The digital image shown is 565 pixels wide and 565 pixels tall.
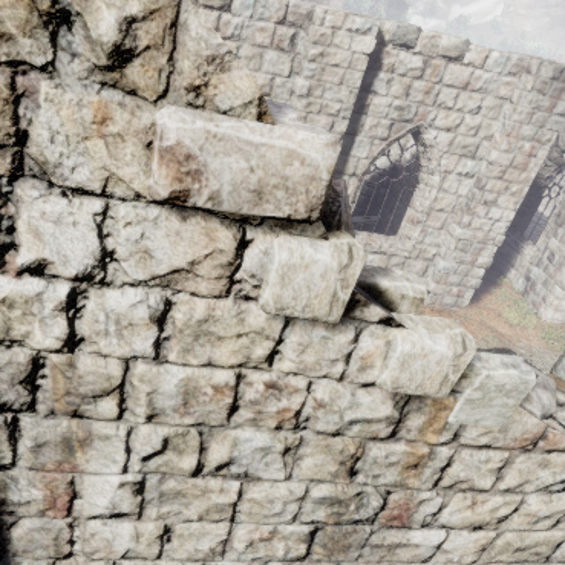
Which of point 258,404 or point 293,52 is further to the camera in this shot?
point 293,52

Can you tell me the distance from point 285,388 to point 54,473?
1.38 metres

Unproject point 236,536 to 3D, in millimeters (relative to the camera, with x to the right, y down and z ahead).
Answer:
(-319, 1673, 3244)

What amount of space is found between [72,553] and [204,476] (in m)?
1.04

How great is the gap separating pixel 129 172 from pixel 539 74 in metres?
11.9

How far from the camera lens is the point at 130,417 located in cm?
253

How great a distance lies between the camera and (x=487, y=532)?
3.77 m

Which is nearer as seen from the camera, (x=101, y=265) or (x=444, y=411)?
(x=101, y=265)

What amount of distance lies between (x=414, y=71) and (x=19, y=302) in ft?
35.7

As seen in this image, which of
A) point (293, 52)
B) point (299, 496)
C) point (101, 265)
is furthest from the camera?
point (293, 52)

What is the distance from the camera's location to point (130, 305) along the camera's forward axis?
219 centimetres

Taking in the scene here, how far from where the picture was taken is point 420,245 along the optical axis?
13.5 metres

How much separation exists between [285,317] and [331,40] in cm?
918

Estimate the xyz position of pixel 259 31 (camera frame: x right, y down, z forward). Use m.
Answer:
(-0.51, -5.14, 9.95)

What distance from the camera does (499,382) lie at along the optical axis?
290 cm

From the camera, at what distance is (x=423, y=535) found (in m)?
3.66

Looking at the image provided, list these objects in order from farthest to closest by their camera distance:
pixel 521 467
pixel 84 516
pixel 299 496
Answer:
pixel 521 467, pixel 299 496, pixel 84 516

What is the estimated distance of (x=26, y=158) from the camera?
5.80 ft

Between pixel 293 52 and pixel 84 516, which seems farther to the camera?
pixel 293 52

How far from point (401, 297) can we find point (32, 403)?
2.20 m

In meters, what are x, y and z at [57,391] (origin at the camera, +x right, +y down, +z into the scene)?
(-1.13, 0.54, 2.34)

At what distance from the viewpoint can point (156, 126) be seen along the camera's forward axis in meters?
1.81

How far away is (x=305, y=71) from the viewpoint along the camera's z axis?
10208 millimetres
